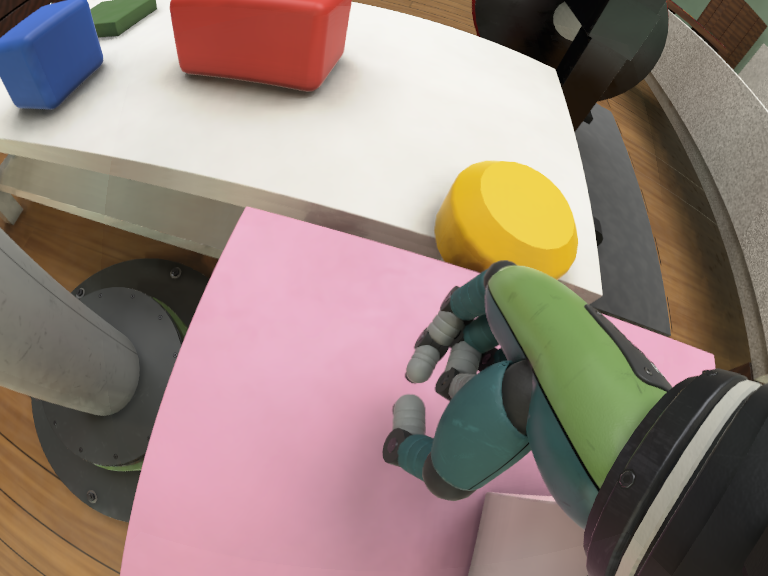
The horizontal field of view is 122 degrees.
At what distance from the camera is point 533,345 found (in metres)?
0.092

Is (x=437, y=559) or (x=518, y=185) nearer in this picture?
(x=437, y=559)

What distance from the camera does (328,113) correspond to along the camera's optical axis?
0.401 m

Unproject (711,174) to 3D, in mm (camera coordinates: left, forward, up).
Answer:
(-1245, 919, 431)

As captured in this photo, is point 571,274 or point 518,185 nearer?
point 518,185

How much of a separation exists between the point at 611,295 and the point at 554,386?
1.029m

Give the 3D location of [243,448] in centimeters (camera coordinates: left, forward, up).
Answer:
(8.9, 20.1, -10.2)

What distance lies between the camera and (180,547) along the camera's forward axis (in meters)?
0.162

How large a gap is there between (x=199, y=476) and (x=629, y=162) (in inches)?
68.74

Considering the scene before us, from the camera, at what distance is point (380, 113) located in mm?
418

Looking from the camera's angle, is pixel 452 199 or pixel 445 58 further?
pixel 445 58

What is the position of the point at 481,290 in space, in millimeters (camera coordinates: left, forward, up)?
(-40, 146, -1)

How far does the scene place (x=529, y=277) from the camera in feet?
0.384

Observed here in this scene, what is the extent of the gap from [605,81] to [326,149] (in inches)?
28.04

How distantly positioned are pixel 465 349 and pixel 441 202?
0.232 m

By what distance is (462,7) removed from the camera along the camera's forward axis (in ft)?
5.630

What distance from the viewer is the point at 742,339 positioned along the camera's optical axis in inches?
39.99

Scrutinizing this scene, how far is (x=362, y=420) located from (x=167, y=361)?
0.434 m

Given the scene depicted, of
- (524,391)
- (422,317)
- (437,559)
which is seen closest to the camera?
(524,391)

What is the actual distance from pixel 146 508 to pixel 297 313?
17.6 centimetres

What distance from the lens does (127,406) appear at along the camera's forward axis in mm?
453

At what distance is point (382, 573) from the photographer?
0.181 meters

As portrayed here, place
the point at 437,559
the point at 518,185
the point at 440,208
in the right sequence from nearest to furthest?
the point at 437,559, the point at 518,185, the point at 440,208
